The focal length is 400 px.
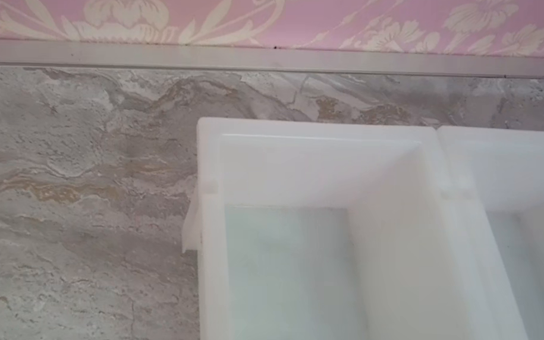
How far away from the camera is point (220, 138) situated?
194 millimetres

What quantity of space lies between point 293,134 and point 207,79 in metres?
0.123

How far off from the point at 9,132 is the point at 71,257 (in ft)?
0.309

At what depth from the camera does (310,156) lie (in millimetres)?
222

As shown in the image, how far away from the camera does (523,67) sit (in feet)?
1.335

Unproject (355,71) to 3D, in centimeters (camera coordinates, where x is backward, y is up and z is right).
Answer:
(-35.4, 7.2, 6.1)

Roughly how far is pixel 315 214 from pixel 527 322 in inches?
5.63

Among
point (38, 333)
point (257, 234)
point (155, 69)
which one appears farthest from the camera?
point (155, 69)

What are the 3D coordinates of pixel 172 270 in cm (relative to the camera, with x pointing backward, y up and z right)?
(-23.4, -5.7, -6.0)

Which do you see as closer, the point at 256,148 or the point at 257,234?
the point at 256,148

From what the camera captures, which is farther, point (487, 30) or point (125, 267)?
point (487, 30)

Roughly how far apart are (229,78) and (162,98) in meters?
0.055

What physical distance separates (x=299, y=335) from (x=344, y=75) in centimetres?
19.4

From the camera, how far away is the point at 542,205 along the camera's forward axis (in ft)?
1.069

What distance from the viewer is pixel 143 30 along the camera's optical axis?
1.026 ft

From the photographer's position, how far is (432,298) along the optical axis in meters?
0.214

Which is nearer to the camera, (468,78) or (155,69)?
(155,69)

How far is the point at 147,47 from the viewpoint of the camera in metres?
0.315

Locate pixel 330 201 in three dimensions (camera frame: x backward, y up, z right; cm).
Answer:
(-27.8, -2.0, 3.4)

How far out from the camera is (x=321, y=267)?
267 millimetres

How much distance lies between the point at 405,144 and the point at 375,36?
17.4cm

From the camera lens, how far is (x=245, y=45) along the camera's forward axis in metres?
0.351

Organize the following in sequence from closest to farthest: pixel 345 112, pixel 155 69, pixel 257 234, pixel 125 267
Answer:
pixel 125 267 < pixel 257 234 < pixel 155 69 < pixel 345 112
